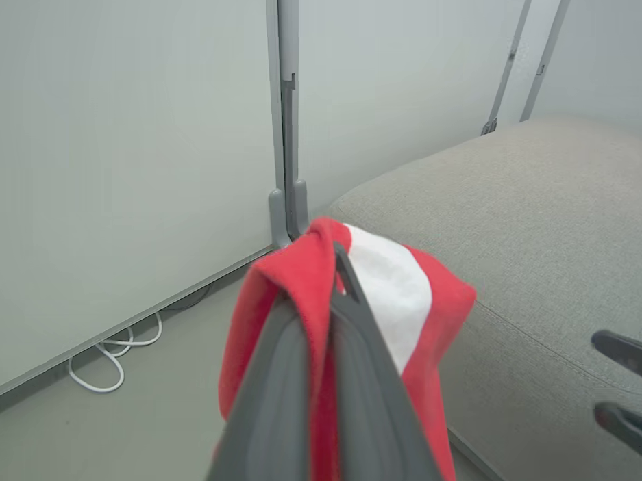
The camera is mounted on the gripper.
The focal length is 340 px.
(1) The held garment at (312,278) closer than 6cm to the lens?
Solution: no
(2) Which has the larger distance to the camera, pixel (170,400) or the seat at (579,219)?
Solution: pixel (170,400)
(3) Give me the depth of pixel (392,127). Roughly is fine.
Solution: roughly 102cm
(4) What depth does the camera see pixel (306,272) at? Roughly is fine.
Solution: roughly 8cm
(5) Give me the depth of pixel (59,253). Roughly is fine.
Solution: roughly 56cm
